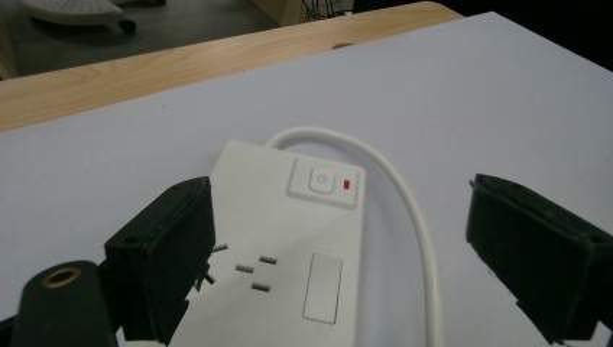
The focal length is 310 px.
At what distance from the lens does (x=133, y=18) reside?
156.8 cm

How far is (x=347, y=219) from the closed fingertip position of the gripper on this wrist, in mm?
53

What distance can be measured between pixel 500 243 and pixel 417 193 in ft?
0.439

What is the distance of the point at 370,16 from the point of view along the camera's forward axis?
431 mm

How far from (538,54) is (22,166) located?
0.510 m

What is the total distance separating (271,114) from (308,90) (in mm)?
47

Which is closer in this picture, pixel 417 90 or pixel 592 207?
pixel 592 207

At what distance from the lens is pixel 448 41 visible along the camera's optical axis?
0.370 meters

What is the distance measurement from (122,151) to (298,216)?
0.130 m

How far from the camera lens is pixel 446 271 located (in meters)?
0.178

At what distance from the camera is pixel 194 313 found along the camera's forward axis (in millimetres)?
124

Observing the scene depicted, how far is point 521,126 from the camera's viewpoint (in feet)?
0.909

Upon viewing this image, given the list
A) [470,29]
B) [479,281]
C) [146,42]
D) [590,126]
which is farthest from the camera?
[146,42]

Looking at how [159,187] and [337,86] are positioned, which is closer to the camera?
[159,187]

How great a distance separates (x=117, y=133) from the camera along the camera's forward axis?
213 millimetres

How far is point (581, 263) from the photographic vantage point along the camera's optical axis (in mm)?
61

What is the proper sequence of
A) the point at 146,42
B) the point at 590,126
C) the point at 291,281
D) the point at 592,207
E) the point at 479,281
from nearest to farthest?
the point at 291,281 → the point at 479,281 → the point at 592,207 → the point at 590,126 → the point at 146,42

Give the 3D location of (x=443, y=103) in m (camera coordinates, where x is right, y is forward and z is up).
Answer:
(0.124, 0.285, 0.064)

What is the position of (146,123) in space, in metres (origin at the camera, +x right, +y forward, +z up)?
(-0.114, 0.223, 0.036)

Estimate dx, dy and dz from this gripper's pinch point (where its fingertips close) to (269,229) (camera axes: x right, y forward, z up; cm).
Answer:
(-2.8, 3.9, -2.0)

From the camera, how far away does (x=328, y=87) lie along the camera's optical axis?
0.278 meters

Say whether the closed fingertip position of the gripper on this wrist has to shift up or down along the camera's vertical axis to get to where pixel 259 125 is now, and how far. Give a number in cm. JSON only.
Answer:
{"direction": "up", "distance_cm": 4.4}

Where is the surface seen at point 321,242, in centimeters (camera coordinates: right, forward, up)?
(0.7, 15.2, -3.3)

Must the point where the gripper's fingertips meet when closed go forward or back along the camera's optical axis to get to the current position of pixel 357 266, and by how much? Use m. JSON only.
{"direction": "forward", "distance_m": 0.033}

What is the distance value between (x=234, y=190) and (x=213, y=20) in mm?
1747

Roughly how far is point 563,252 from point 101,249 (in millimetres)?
188

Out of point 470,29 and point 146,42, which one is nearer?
point 470,29
